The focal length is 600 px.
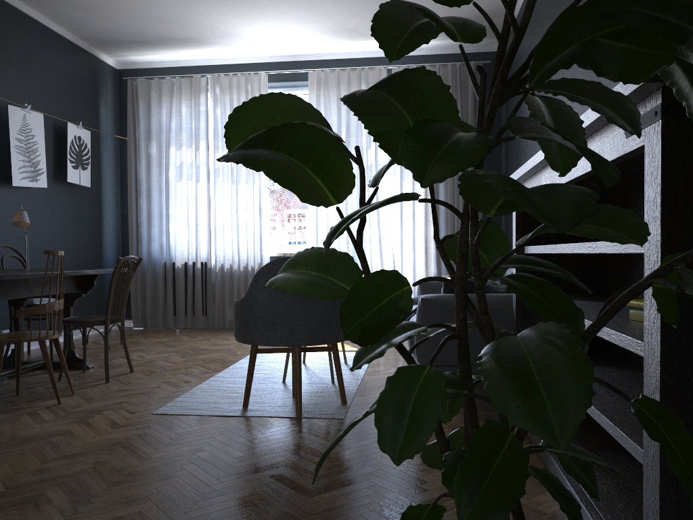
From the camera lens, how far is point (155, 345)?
17.9 feet

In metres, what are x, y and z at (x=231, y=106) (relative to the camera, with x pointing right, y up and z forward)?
(-1.24, 1.76, 6.48)

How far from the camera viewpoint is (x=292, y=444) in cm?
258

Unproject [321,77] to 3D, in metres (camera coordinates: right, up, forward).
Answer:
(-0.27, 2.05, 6.40)

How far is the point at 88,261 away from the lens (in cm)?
625

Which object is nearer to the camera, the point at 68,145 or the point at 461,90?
the point at 68,145

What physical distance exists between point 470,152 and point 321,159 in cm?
23

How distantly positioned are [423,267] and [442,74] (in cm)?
202

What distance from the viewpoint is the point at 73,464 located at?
2.35m

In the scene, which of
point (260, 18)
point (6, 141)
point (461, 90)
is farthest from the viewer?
point (461, 90)

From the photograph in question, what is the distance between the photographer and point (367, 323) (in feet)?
2.80

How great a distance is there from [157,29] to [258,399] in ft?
13.5

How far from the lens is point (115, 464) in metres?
2.36

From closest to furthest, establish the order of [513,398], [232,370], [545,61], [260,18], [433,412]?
[513,398]
[433,412]
[545,61]
[232,370]
[260,18]

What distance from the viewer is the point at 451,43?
20.5ft

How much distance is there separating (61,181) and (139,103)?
1.40 metres

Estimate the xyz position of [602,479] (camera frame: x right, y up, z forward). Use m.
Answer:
(0.82, -0.67, 1.92)

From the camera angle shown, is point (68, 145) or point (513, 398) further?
point (68, 145)

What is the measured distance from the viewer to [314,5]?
5.27 meters

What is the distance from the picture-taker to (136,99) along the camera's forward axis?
21.9ft

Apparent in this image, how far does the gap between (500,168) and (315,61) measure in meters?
2.33

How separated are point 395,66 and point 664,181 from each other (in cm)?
550

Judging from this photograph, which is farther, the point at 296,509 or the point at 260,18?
the point at 260,18
